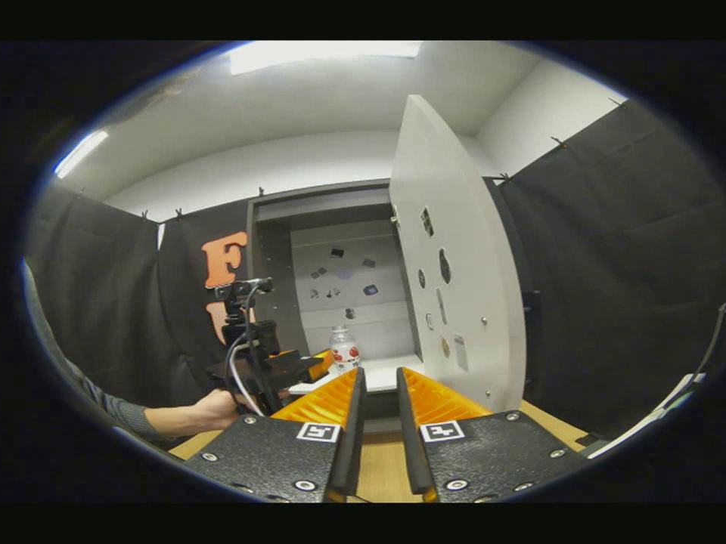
what is distance between the bottle seen at <345, 349> and the spot at pixel <288, 177>
Round it. Tell me briefly.
151cm or so.

What distance is the door from the camera at? Round it. Tell me briefly.
23cm.

